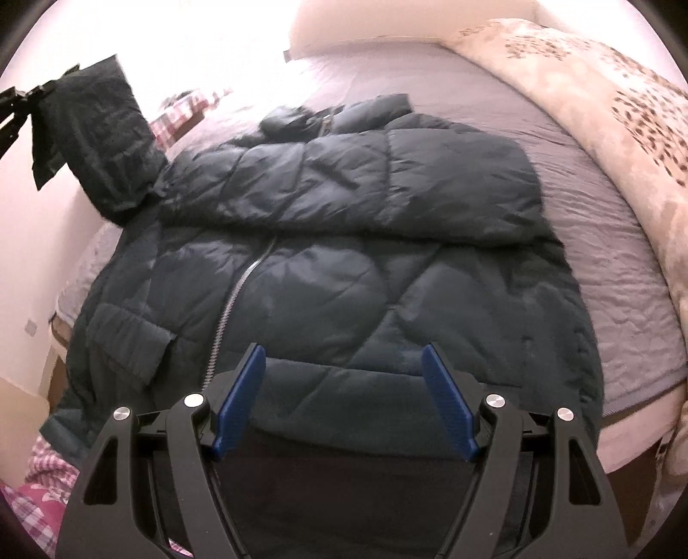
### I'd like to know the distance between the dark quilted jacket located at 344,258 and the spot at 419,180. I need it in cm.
about 9.6 cm

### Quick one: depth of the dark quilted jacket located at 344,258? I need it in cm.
about 20.3 cm

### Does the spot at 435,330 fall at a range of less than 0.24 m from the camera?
yes

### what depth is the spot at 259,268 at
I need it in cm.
about 21.7 cm

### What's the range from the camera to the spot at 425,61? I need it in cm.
about 77.1 cm

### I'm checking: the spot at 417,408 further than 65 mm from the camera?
yes

